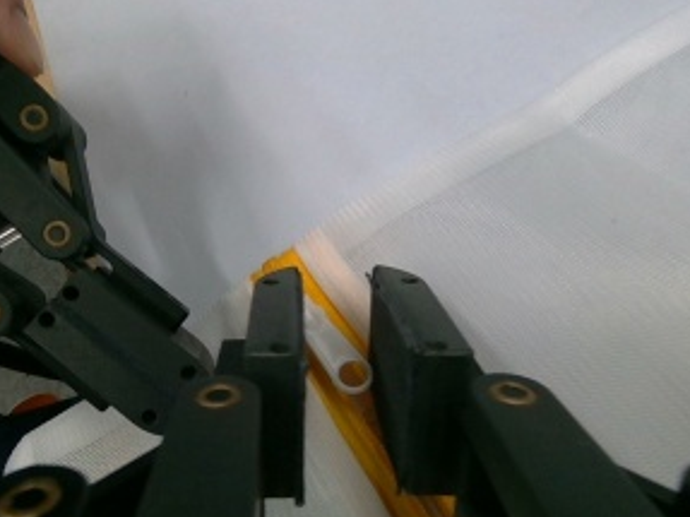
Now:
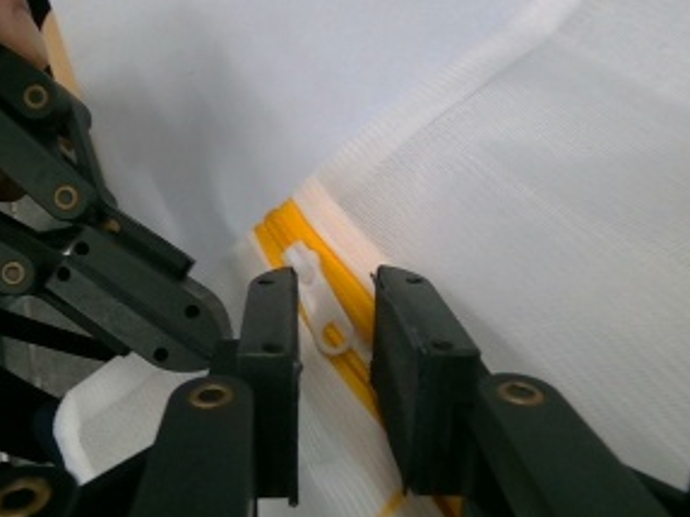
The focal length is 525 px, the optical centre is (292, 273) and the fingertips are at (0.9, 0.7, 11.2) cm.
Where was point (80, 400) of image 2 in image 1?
[37, 444]
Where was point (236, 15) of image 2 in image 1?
[240, 39]
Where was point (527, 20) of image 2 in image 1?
[548, 108]
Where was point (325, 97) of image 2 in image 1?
[333, 144]
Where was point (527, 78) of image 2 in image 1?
[545, 160]
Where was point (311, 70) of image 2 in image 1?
[319, 113]
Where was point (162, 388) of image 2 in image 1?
[128, 441]
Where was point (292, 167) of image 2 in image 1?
[294, 215]
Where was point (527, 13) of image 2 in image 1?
[548, 101]
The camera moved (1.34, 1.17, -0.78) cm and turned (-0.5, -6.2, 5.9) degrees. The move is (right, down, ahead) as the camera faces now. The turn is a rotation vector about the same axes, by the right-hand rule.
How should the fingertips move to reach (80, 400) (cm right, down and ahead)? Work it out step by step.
Match in image 1: (37, 444)
Lens distortion: small
Without the rotation = (37, 444) rotated by (0.5, 6.2, -5.9) degrees = (122, 453)
Shift in y = 453 - 400 = 53 px
Pixels from centre = 453 - 273 = 180 px
Depth = (focal length * move down - pixels from centre * move ahead) / shift = (525 * 1.17 - 180 * (-0.78)) / 53 = (614.25 - (-140.4)) / 53 = 754.65 / 53 = 14.2 cm
Right of the camera = (x - centre x) * depth / focal length = (80 - 292) * 14.2 / 525 = -5.7 cm
Down from the camera = (y - centre y) * depth / focal length = (400 - 273) * 14.2 / 525 = 3.4 cm
From the fingertips = (right, down, depth) - fingertips = (-5.7, 3.4, 14.2) - (0.9, 0.7, 11.2) = (-6.6, 2.7, 3.0) cm
Between the fingers? no
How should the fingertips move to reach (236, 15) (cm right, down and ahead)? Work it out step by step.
Match in image 1: (240, 39)
Lens distortion: small
Without the rotation = (240, 39) rotated by (0.5, 6.2, -5.9) degrees = (273, 39)
Shift in x = 273 - 236 = 37 px
Pixels from centre = 273 - 292 = -19 px
Depth = (focal length * move right - pixels from centre * move ahead) / shift = (525 * 1.34 - (-19) * (-0.78)) / 37 = (703.5 - 14.82) / 37 = 688.68 / 37 = 18.6 cm
Right of the camera = (x - centre x) * depth / focal length = (236 - 292) * 18.6 / 525 = -2.0 cm
Down from the camera = (y - centre y) * depth / focal length = (15 - 273) * 18.6 / 525 = -9.1 cm
From the fingertips = (right, down, depth) - fingertips = (-2.0, -9.1, 18.6) - (0.9, 0.7, 11.2) = (-2.9, -9.8, 7.4) cm
Between the fingers? no
